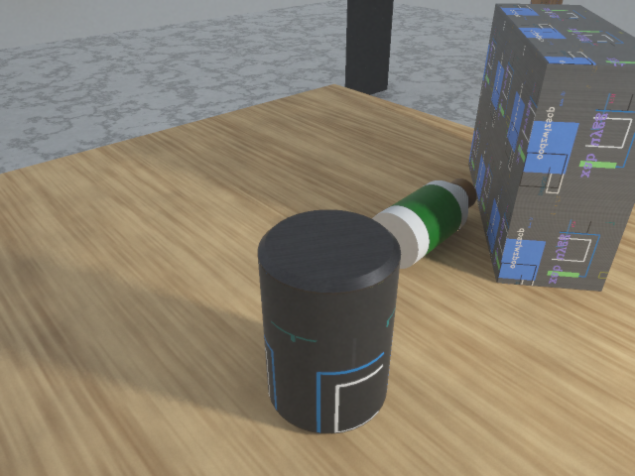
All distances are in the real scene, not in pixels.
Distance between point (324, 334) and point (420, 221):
186 mm
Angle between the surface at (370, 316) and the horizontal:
90°
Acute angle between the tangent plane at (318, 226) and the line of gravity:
90°
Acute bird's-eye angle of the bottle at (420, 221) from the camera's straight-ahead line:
43°
